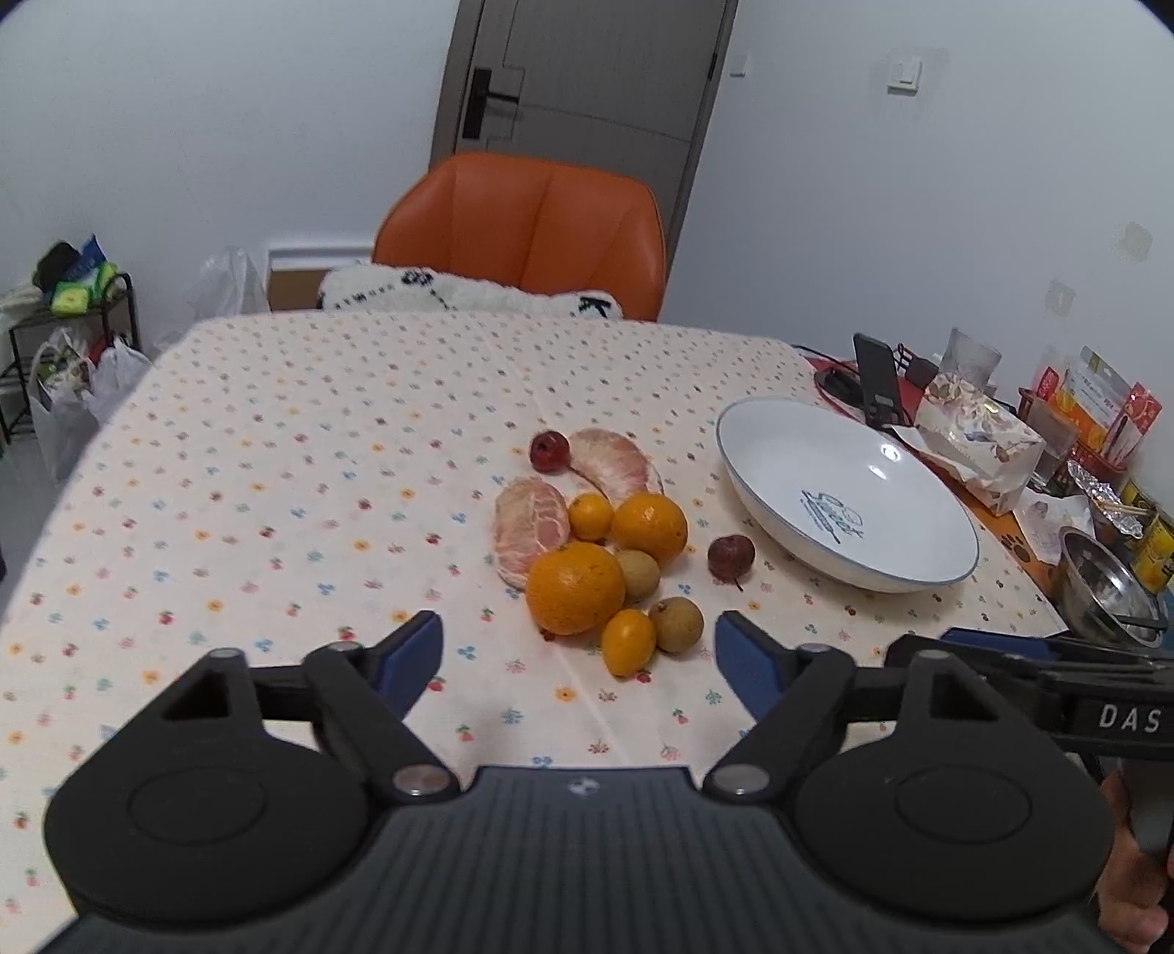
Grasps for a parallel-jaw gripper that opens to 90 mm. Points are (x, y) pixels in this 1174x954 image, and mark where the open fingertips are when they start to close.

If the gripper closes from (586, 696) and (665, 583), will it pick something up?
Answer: No

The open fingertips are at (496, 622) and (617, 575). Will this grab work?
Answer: Yes

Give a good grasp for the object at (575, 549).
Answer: [[511, 627], [708, 638]]

